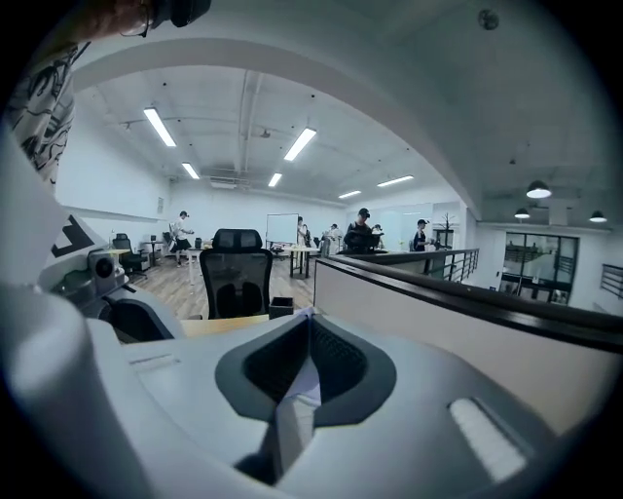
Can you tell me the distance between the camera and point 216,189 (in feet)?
16.058

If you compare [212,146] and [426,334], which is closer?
[426,334]

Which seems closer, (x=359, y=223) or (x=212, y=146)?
(x=359, y=223)

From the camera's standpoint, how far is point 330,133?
3072mm

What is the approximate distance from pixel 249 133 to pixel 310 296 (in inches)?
150.36

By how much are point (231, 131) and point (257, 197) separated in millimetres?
2960

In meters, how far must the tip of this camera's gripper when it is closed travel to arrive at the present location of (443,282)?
0.420

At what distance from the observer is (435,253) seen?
1.450 m

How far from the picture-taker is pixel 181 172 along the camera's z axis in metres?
3.951

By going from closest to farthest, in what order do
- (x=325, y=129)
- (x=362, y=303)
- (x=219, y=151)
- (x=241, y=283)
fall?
(x=362, y=303) < (x=241, y=283) < (x=325, y=129) < (x=219, y=151)

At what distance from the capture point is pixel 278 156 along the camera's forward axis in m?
4.214

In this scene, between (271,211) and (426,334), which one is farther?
(271,211)

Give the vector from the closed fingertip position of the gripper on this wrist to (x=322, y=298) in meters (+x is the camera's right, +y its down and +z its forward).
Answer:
(0.062, 0.219, 0.597)

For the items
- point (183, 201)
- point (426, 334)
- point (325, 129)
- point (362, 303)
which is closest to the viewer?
point (426, 334)

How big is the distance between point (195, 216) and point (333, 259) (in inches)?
232.00

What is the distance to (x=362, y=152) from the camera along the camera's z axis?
3778 millimetres

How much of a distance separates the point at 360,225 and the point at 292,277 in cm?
222.9

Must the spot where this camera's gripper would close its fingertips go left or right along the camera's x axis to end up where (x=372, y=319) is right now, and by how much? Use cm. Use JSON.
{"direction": "right", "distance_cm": 20.2}

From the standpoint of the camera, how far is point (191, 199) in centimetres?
446.8

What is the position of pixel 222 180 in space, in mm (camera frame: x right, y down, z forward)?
(-3382, -2395, 4854)

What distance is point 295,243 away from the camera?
14.085 feet

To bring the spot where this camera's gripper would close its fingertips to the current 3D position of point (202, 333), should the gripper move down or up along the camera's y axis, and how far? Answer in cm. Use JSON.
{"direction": "down", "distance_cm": 27.5}

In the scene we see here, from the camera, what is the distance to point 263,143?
3.491 metres

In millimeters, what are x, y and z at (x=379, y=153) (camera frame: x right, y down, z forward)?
(1987, -2657, 3718)

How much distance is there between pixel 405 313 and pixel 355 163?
5.085m

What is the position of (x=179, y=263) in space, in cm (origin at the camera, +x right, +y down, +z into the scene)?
(-416.4, 62.5, 371.7)

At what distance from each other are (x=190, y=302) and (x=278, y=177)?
3968mm
